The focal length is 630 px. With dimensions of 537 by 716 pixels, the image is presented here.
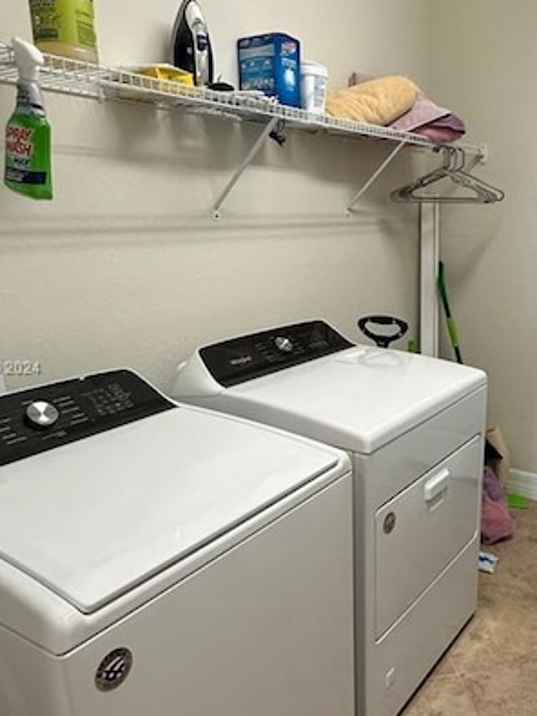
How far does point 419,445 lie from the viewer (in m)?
1.49

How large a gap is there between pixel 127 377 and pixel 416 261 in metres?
1.73

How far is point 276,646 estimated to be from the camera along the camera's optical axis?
111 cm

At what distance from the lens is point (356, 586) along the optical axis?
139 centimetres

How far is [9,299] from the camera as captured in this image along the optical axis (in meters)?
1.49

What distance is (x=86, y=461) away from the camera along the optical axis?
1217mm

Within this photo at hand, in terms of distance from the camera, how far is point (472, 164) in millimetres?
2674

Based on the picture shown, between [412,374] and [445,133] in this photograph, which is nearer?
[412,374]

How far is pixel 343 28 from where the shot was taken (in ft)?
7.41

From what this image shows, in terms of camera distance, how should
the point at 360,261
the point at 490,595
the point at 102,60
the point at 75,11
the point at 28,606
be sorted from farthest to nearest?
1. the point at 360,261
2. the point at 490,595
3. the point at 102,60
4. the point at 75,11
5. the point at 28,606

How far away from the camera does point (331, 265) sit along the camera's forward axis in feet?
7.69

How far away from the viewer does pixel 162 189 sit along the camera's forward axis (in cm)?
175

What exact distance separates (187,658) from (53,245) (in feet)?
3.23

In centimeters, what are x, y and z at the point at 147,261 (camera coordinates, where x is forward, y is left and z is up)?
(174, 29, 25)

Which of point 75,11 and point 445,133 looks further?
point 445,133

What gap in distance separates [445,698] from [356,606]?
568 mm

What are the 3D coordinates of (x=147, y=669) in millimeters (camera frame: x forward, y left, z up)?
(887, 153, -421)

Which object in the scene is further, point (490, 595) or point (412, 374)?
point (490, 595)

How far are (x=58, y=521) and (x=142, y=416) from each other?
48 cm

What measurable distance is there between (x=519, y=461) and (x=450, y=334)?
69 centimetres

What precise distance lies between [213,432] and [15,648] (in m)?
0.57

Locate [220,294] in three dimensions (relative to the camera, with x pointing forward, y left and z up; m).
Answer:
(1.94, 0.12, 0.19)

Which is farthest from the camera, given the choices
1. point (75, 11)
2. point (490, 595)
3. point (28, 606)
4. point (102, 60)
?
point (490, 595)
